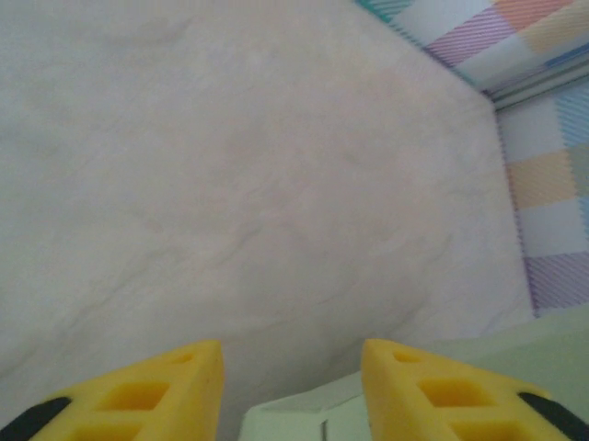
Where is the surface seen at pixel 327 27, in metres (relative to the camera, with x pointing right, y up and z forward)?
(0.036, 0.184, 0.338)

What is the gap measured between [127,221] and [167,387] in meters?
0.135

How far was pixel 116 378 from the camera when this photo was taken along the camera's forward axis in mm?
69

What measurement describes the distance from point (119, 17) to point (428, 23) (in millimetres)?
406

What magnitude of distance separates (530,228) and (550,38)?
0.999ft

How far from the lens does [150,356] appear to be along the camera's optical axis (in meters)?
0.179

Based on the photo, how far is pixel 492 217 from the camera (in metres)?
0.521

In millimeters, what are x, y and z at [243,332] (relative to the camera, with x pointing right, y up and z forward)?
(-27, -66, 216)

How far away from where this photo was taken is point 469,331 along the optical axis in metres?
0.405

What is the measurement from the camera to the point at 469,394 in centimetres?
6.8

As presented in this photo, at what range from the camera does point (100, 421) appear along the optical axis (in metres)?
0.057

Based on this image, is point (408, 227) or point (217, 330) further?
point (408, 227)

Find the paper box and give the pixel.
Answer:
[294,420]

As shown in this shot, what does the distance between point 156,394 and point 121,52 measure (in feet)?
0.638

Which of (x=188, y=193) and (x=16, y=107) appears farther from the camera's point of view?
(x=188, y=193)

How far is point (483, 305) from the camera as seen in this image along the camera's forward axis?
1.453 feet

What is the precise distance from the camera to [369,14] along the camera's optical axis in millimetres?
397

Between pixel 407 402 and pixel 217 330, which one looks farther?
pixel 217 330
